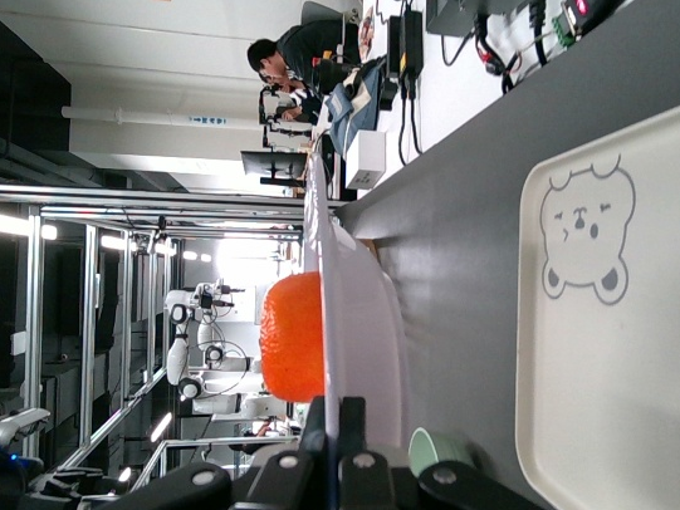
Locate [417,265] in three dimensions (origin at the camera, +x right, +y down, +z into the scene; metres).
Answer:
(0.129, 0.018, 0.797)

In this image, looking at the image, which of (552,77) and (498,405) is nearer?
(552,77)

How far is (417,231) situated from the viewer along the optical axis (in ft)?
2.64

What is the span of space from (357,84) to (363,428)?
117.6cm

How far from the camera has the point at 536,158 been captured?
0.43 meters

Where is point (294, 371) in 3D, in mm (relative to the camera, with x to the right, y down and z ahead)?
(-20, 52, 219)

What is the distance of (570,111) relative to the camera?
1.249 feet

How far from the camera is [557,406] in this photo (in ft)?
1.23

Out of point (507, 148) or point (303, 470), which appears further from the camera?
point (507, 148)

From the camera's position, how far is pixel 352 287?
18.4cm

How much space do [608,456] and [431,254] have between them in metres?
0.44

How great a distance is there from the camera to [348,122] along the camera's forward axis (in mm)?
1253

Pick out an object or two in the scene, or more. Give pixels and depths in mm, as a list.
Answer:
- plate (361,322): 178 mm
- tray (660,386): 272 mm
- orange (290,338): 218 mm

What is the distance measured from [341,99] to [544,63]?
87.5 cm

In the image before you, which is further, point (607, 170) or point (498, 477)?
point (498, 477)

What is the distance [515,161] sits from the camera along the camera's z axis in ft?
1.55

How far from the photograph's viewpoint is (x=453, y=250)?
0.63 m

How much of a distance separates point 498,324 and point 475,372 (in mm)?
84
